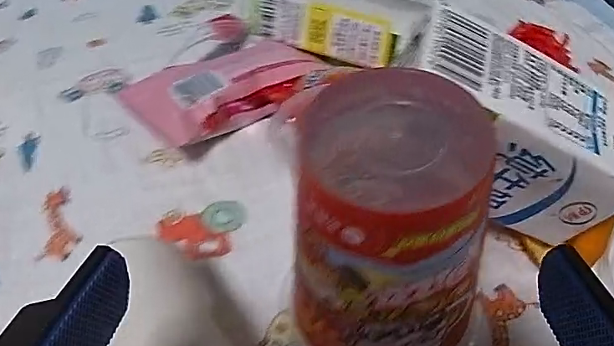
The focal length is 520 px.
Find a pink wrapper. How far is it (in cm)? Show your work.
Location: (222, 98)
Edge pixels: (216, 58), (243, 126)
Apparent size = sqrt((243 - 216)^2 + (126 - 58)^2) = 73 px
True size: about 4.4 cm
Distance from the camera = focal length * true size / apparent size = 520 * 4.4 / 73 = 31.3 cm
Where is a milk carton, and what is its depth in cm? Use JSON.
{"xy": [532, 123], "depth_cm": 16.6}
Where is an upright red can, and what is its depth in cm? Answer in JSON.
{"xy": [394, 232], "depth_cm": 12.6}
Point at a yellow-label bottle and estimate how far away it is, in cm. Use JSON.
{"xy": [331, 18], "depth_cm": 31.7}
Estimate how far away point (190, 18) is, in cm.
39.9
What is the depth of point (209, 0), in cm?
41.8
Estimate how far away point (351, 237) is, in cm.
13.2
